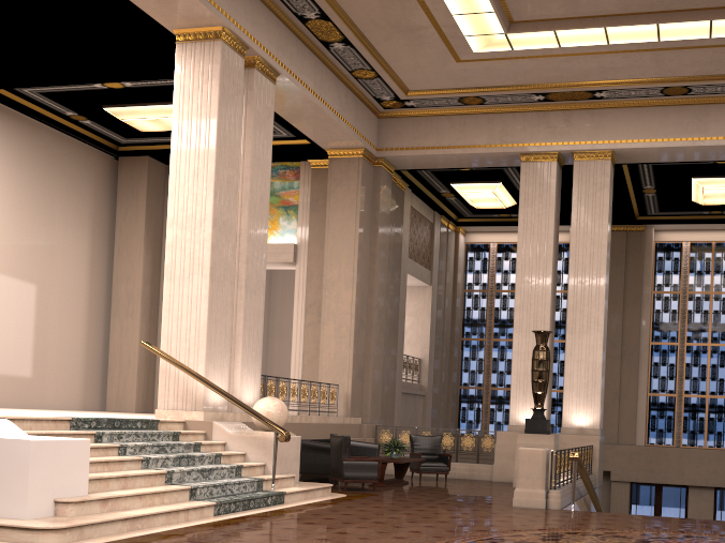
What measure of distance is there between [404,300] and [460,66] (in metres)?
6.22

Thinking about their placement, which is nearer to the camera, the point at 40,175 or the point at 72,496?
the point at 72,496

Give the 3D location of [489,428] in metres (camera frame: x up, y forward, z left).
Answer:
(-4.26, 25.29, -3.45)

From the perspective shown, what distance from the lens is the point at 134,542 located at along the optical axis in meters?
7.76

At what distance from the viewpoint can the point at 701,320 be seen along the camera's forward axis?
78.5ft

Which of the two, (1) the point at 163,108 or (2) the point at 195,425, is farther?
(1) the point at 163,108

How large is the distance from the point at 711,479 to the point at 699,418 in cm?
184

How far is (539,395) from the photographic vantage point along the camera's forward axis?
1638cm

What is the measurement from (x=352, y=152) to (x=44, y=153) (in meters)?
5.83

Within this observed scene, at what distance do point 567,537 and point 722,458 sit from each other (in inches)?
580

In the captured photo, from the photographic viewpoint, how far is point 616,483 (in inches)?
909

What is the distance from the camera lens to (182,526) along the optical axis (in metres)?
8.91

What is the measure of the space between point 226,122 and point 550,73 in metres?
6.35

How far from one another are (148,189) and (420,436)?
26.2 ft

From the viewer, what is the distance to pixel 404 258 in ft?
70.9

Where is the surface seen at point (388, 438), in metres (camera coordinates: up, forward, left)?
(-3.34, 18.71, -0.52)

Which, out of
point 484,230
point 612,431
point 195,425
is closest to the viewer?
point 195,425

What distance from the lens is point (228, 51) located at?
1382cm

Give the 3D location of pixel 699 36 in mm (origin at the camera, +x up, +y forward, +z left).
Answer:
(3658, 15110, -5289)

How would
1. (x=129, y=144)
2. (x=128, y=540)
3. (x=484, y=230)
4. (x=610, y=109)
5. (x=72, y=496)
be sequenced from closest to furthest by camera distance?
1. (x=128, y=540)
2. (x=72, y=496)
3. (x=610, y=109)
4. (x=129, y=144)
5. (x=484, y=230)

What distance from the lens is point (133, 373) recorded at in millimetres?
19923

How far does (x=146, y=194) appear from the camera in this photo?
2047 cm

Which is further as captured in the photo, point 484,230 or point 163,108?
point 484,230
